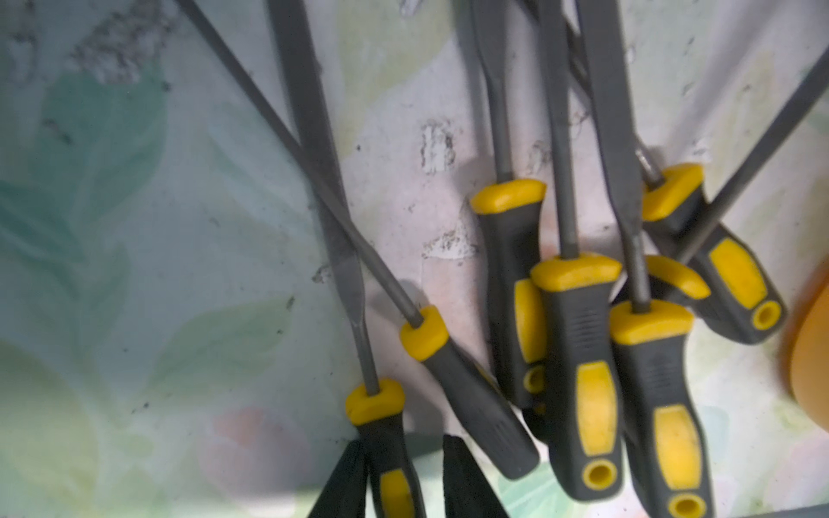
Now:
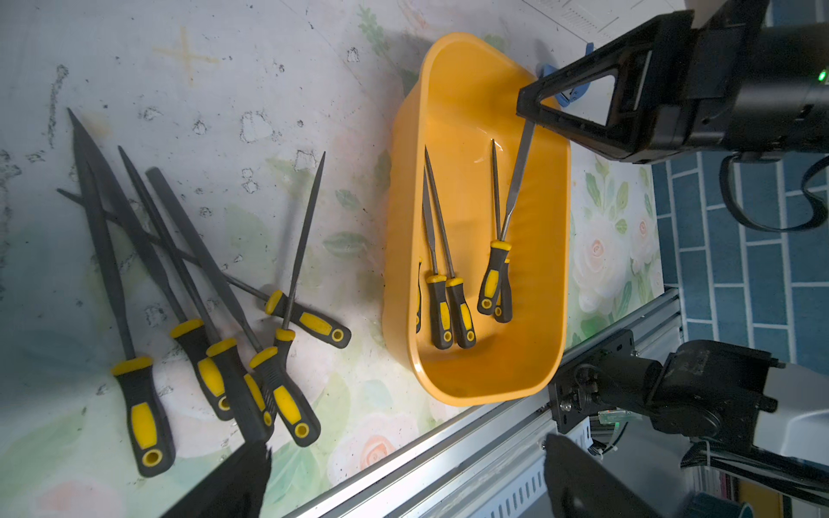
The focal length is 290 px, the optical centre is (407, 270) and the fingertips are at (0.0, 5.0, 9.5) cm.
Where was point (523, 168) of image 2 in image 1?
out of view
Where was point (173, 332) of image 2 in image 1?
[478, 200]
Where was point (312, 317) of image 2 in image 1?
[736, 258]
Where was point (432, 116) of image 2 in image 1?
out of view
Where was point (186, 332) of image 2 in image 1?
[507, 207]
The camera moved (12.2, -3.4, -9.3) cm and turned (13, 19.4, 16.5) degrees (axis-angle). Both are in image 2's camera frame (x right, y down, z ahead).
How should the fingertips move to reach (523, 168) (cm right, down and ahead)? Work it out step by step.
Match in image 1: out of view, so can't triangulate
Depth ≈ 23.5 cm
Right of the camera ≈ 9.4 cm
Down from the camera ≈ -7.8 cm
Offset = (right, down, depth) - fingertips = (9.4, -7.8, 23.5) - (0.0, 5.0, 9.5) = (9.4, -12.8, 14.0) cm
Is that point where the fingertips would close? no
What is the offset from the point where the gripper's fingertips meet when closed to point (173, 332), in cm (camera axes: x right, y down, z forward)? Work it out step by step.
Match in image 1: (478, 200)
Lens distortion: small
Corrected for the turn = (478, 200) rotated by (-13, -19.4, -16.5) degrees = (366, 265)
Shift in x = 366 - 173 = 193 px
Pixels from centre = 366 - 407 = -41 px
Depth = (focal length · move right - pixels from centre · move ahead) / shift = (290 · 12.2 - (-41) · (-9.3)) / 193 = (3538 - 381.3) / 193 = 3156.7 / 193 = 16.4 cm
Right of the camera ≈ -13.2 cm
Down from the camera ≈ 3.2 cm
Offset = (right, down, depth) - fingertips = (-13.2, 3.2, 16.4) - (0.0, 5.0, 9.5) = (-13.2, -1.8, 6.9) cm
Is that point where the fingertips would close? no
